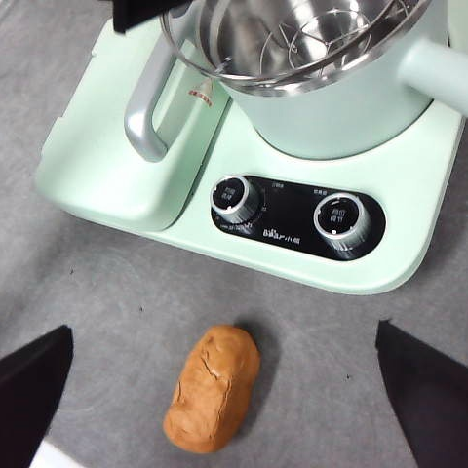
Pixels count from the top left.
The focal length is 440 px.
To point the jaws dead-on at the potato at (207, 411), how much should they move horizontally and vertically in the gripper's frame? Give it in meters. -> 0.013 m left, 0.153 m down
How far is the knob at (234, 200) from the end of the gripper fingers? Give it in meters. -> Around 0.206 m
What is the remaining forward travel for the fingers to reach the potato at (207, 411)? Give it in meters. -> Around 0.134 m
